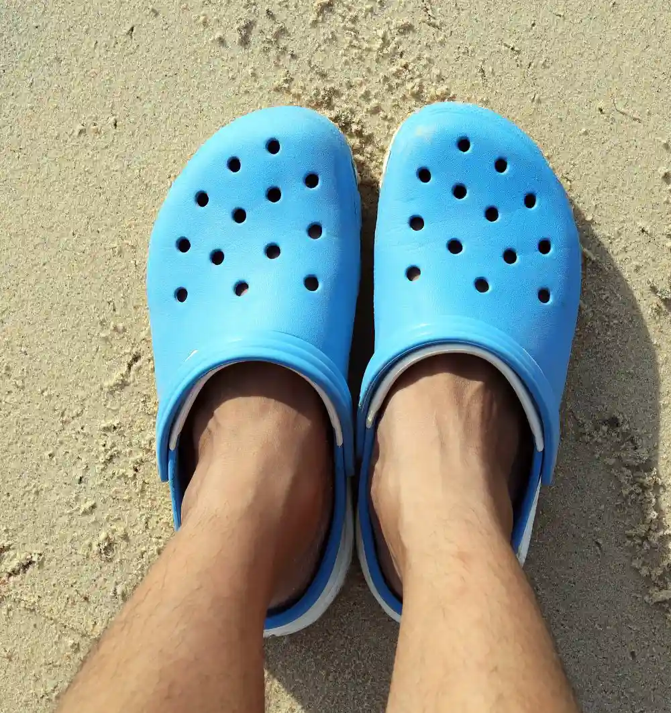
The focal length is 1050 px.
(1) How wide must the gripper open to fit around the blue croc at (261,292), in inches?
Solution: 4.3 inches.
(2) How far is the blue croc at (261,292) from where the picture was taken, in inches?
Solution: 21.6 inches.
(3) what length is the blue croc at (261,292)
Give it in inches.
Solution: 10.8 inches.
